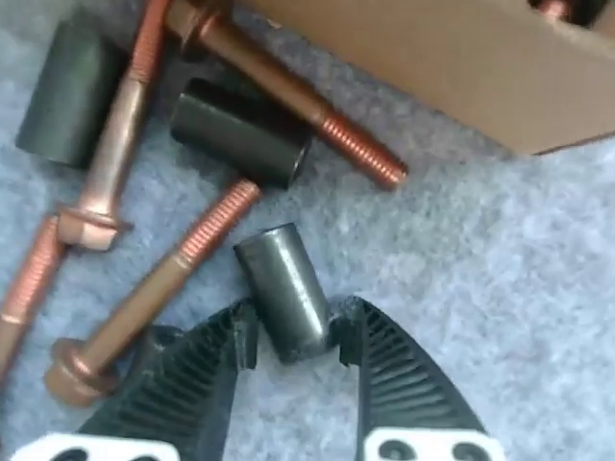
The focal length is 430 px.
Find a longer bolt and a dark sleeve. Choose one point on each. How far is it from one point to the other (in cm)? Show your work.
Longer bolt: at (289, 96), depth ≈ 10.8 cm
Dark sleeve: at (283, 282), depth ≈ 10.8 cm
Gap across the image ≈ 4.6 cm
Depth gap = 10.8 − 10.8 = 0.0 cm
Distance = √(gap across the image² + depth gap²) = √(4.6² + 0.0²) = 4.6 cm
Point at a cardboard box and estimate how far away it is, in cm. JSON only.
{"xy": [452, 67], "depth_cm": 8.6}
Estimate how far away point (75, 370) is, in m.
0.110
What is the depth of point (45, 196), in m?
0.129
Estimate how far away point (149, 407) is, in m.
0.083
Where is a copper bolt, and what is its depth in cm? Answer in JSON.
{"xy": [145, 299], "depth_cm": 11.3}
